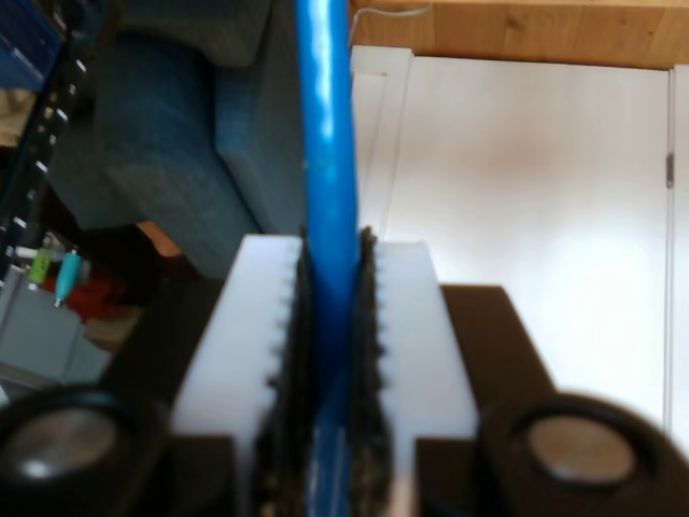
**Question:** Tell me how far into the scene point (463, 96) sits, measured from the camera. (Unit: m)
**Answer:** 1.91 m

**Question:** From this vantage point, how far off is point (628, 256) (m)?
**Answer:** 1.66 m

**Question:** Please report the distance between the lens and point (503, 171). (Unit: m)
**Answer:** 1.80 m

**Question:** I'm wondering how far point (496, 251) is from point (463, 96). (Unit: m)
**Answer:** 0.49 m

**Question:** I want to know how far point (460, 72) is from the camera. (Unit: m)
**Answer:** 1.94 m

